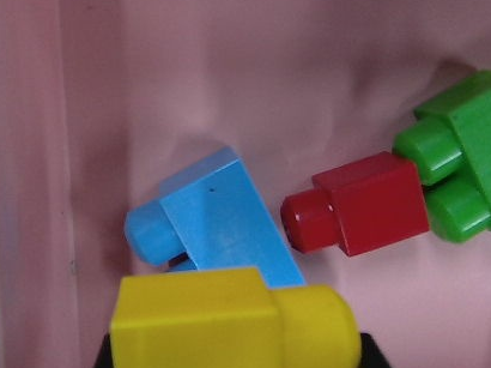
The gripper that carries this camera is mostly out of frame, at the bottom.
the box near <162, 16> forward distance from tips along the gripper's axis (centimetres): 9.5
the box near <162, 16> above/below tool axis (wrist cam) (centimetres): 10.9 up
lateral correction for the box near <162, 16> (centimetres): 3.0 to the left
